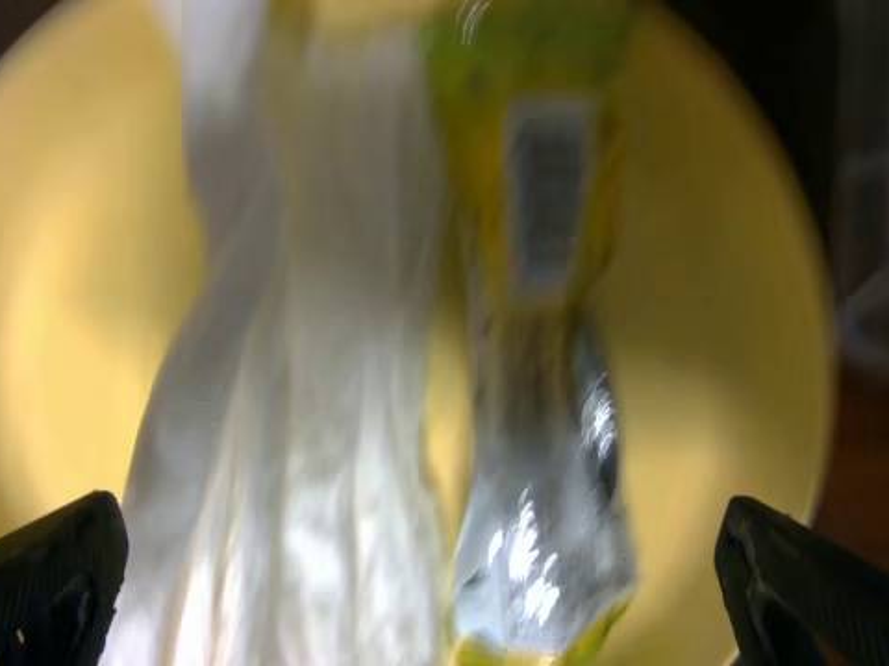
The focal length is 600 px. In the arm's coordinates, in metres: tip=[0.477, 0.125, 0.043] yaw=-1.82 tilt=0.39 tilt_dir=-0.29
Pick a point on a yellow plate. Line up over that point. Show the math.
Yellow plate: at (50, 267)
Where the gripper would land: (410, 477)
Gap right in the image ≈ -0.078 m
Gap up in the image ≈ 0.046 m
Image right, in the arm's axes = (cos(yaw), sin(yaw)) = (cos(-1.82), sin(-1.82)) = (-0.247, -0.969)
Image up, in the arm's axes = (-sin(yaw), cos(yaw)) = (0.969, -0.247)
Move = gap right × image right + gap up × image up = -0.078 × (-0.247, -0.969) + 0.046 × (0.969, -0.247) = (0.064, 0.064) m
Goal = tip + move = (0.477, 0.125) + (0.064, 0.064) = (0.541, 0.189) m
Length of the move = √(0.064² + 0.064²) = 0.091 m
Already lined up (within 0.02 m)? 0.091 ≥ 0.02, so no
